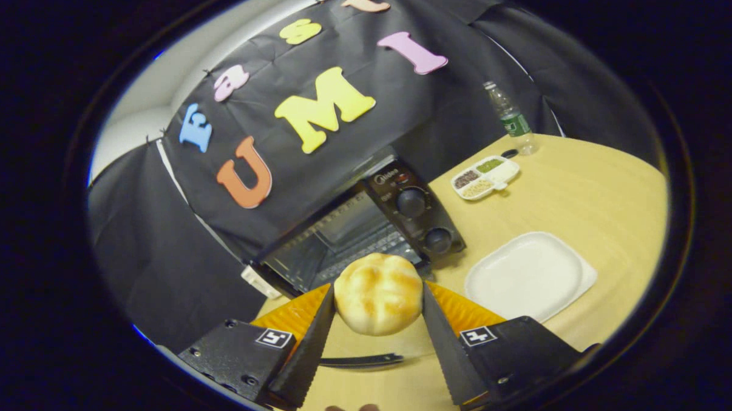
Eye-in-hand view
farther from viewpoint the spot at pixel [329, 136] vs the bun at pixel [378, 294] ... The spot at pixel [329, 136]
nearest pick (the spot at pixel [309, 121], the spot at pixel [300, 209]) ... The spot at pixel [309, 121]
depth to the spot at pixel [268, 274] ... 314 mm
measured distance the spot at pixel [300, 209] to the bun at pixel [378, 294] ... 746 mm
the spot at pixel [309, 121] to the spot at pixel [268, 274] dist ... 657 mm
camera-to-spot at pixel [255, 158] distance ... 750 mm
